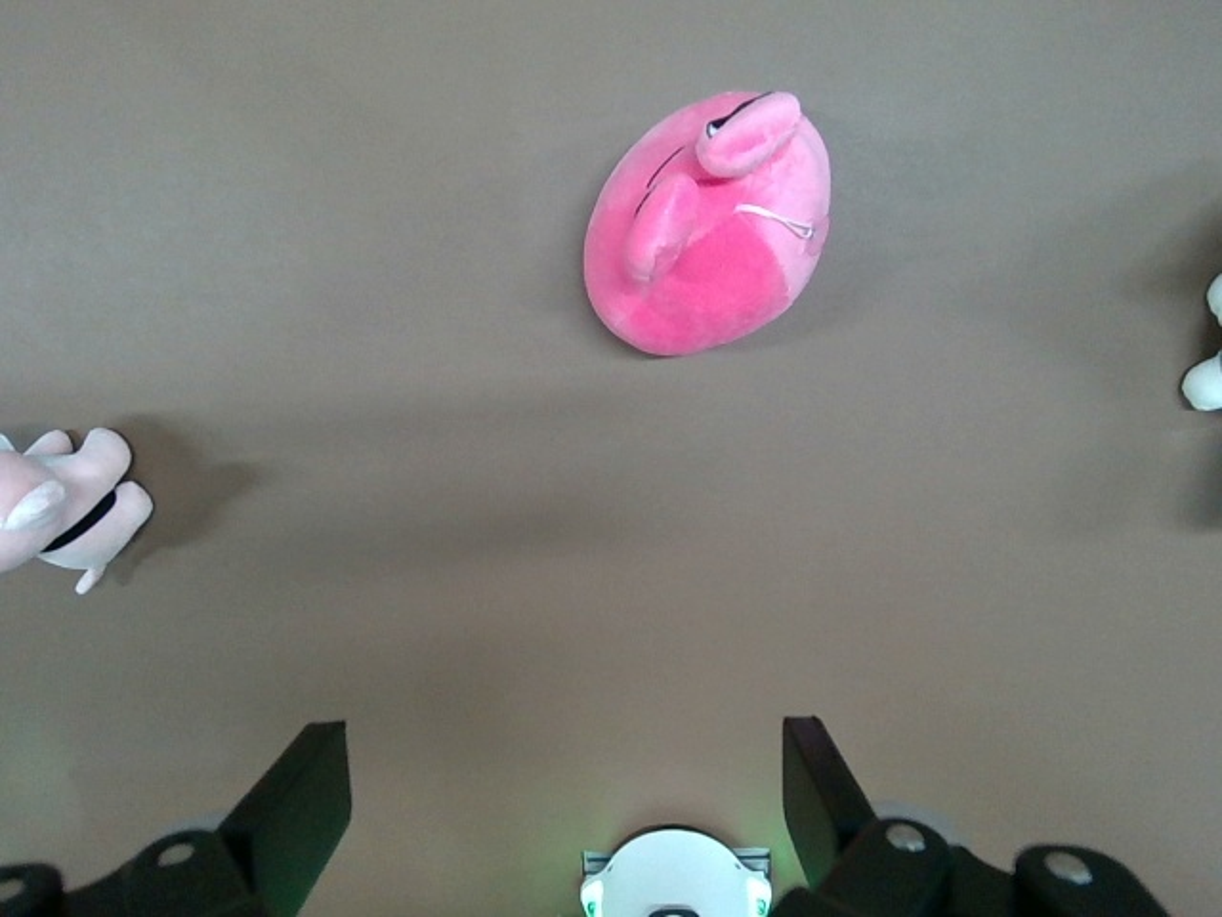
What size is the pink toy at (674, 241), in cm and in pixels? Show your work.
Actual size ~ 18.0 cm
Opposite edges: (587, 285), (828, 165)
Size in pixels = sqrt((828 - 587)**2 + (285 - 165)**2) = 269 px
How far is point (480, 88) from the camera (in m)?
0.572
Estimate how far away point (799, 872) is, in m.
0.736
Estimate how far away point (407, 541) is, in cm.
67.0
